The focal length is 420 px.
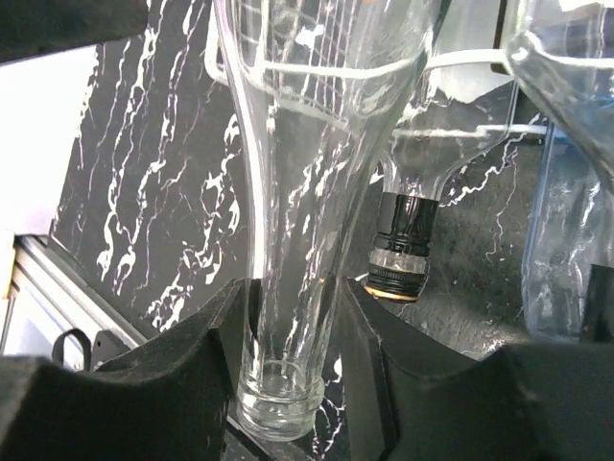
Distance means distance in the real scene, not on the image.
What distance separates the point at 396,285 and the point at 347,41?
0.123 metres

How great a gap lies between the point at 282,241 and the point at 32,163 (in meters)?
0.533

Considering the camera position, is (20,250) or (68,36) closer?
(68,36)

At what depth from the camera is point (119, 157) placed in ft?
1.442

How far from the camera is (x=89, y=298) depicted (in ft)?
1.529

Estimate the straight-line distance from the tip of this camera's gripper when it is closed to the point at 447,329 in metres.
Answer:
0.142

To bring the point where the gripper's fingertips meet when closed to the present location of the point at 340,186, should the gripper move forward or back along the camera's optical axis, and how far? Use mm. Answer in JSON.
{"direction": "back", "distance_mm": 18}

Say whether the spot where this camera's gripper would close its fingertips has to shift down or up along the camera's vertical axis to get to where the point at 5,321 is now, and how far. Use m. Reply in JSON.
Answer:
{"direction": "down", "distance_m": 0.109}

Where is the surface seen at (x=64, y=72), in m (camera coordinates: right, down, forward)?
(-0.304, -0.198, 0.513)

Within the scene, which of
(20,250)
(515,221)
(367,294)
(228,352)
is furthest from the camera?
(20,250)

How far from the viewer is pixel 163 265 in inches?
15.52

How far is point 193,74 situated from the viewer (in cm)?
38.0

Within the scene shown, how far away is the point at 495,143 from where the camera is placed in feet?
0.754

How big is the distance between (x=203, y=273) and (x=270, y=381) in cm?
24.3

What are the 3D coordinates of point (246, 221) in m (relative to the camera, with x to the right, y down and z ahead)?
(-0.050, -0.007, 0.340)

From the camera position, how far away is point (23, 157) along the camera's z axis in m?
0.517

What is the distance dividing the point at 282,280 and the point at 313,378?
0.036 m

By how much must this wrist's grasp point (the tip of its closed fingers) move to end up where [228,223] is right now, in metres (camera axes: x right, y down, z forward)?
(-0.061, -0.027, 0.202)

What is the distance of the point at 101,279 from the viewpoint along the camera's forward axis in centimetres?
45.2

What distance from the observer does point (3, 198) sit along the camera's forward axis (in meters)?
0.517

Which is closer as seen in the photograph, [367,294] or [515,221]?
[367,294]

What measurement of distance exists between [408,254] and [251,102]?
0.114 m

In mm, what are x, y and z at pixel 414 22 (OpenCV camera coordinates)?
(30, -58, 116)

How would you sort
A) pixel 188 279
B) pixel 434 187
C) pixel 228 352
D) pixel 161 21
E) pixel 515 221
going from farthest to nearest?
pixel 161 21 > pixel 188 279 > pixel 515 221 > pixel 434 187 > pixel 228 352

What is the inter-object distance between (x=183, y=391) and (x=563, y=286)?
0.522ft

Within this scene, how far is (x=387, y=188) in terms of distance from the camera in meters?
0.216

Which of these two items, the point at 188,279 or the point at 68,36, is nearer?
the point at 68,36
